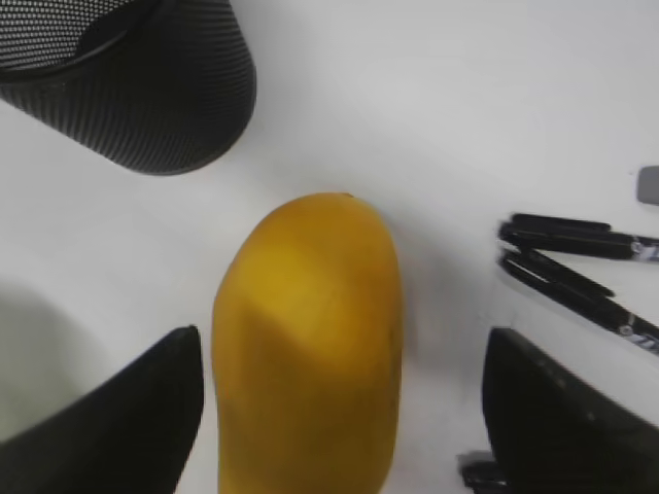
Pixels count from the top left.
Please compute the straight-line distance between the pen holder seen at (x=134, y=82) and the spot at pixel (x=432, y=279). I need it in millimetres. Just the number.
127

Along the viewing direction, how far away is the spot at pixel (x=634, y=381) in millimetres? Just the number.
190

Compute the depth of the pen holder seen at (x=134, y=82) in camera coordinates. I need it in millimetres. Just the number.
127

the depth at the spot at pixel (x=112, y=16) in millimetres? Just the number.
205

